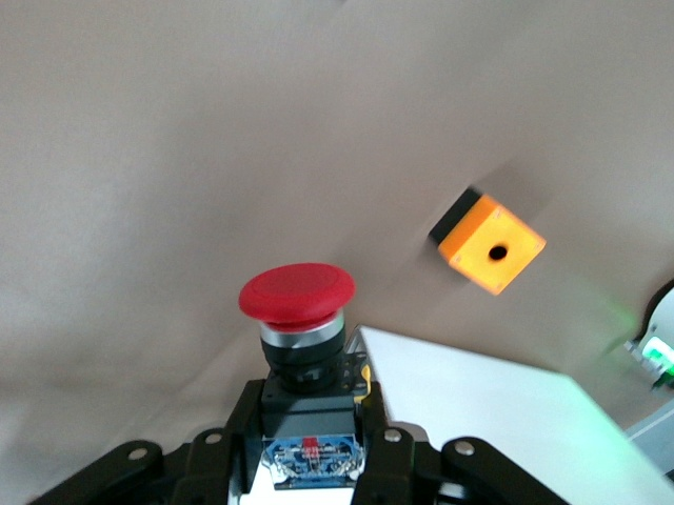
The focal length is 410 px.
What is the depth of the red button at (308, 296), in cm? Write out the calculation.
Physical size ≈ 3.9 cm
Edge pixels: (239, 304), (354, 291)
Size in the image = √((354 − 239)² + (304 − 291)²) = 116 px
Depth = focal length × physical size / size in the image = 410 × 3.9 / 116 = 13.8 cm
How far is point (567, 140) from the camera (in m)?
0.44
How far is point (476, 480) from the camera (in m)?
0.10
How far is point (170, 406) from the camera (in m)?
0.53
